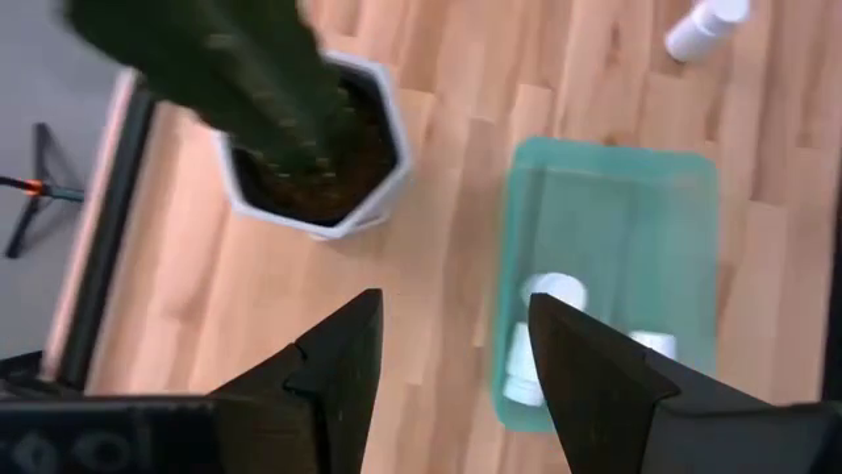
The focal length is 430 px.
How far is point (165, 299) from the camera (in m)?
0.419
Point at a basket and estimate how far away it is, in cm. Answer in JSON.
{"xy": [612, 210], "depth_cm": 44.6}
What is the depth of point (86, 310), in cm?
40.7
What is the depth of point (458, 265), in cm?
43.4
